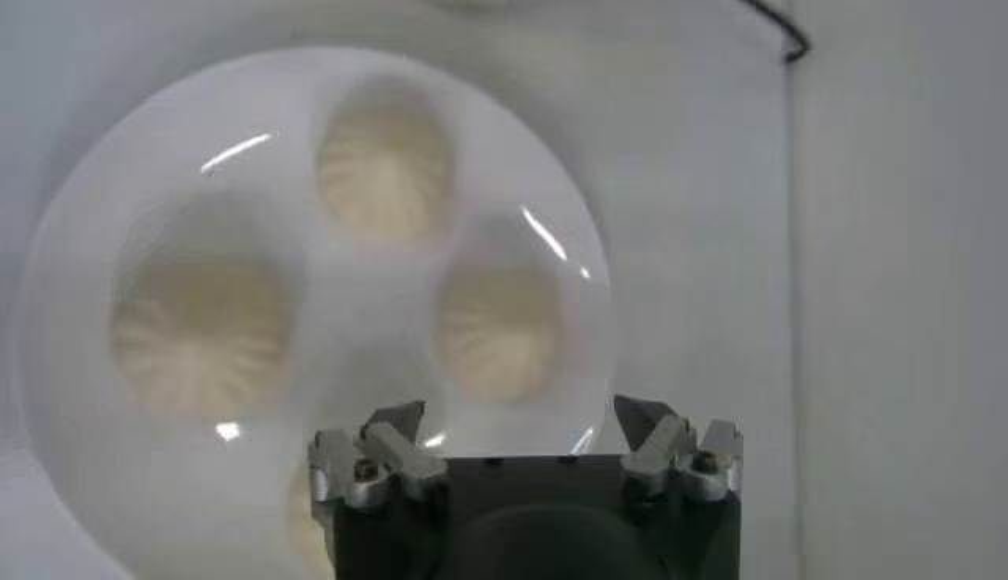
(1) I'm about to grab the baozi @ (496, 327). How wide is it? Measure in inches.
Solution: The physical width of the baozi @ (496, 327) comes out to 3.2in.
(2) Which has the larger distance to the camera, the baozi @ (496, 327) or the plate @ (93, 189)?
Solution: In terms of distance to the camera, between the baozi @ (496, 327) and the plate @ (93, 189) the larger belongs to the baozi.
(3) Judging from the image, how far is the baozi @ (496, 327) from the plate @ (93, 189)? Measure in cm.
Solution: The direct distance between the baozi @ (496, 327) and the plate @ (93, 189) works out to 22.4cm.
